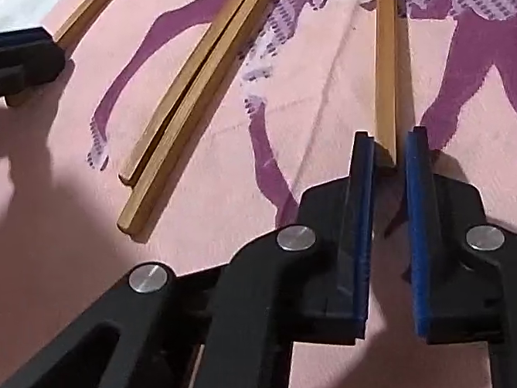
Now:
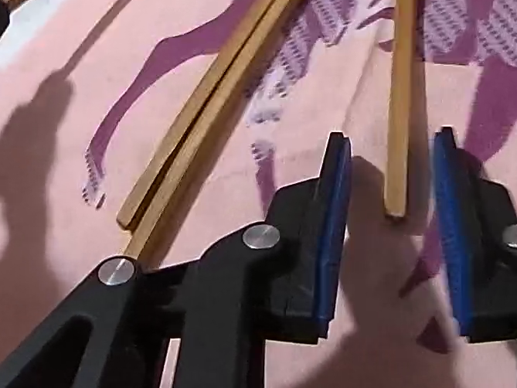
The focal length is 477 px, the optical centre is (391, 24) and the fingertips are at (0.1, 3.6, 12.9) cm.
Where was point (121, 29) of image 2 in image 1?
[121, 8]
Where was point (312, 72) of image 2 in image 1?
[300, 33]
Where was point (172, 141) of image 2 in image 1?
[169, 103]
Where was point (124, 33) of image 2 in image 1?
[124, 12]
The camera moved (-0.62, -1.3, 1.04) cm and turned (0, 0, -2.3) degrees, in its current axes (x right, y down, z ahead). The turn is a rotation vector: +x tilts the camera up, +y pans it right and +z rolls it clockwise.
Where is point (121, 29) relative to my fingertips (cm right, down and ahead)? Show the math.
Same point in image 1: (121, 8)
Lens distortion: too large to triangulate
Estimated depth ≈ 16.8 cm
Right of the camera ≈ -10.8 cm
Down from the camera ≈ 0.2 cm
From the fingertips = (right, down, depth) - fingertips = (-10.8, 0.2, 16.8) - (0.1, 3.6, 12.9) = (-10.9, -3.4, 3.9) cm
If I closed now, would that point be between the fingertips? no
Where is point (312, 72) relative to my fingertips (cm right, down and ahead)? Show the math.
Same point in image 1: (300, 33)
Lens distortion: small
Without the rotation = (300, 33) rotated by (0, 0, 2.3) degrees = (300, 29)
Disparity in y = 29 - 72 = -43 px
Pixels from centre = 29 - 24 = 5 px
Depth = (focal length × move down - pixels from centre × move ahead) / disparity = (477 × (-1.3) - 5 × 1.04) / (-43) = (-620.1 - 5.2) / (-43) = -625.3 / (-43) = 14.5 cm
Right of the camera = (x - centre x) × depth / focal length = (312 - 391) × 14.5 / 477 = -2.4 cm
Down from the camera = (y - centre y) × depth / focal length = (72 - 24) × 14.5 / 477 = 1.5 cm
From the fingertips = (right, down, depth) - fingertips = (-2.4, 1.5, 14.5) - (0.1, 3.6, 12.9) = (-2.5, -2.1, 1.6) cm
If I closed now, would that point be between the fingertips? no
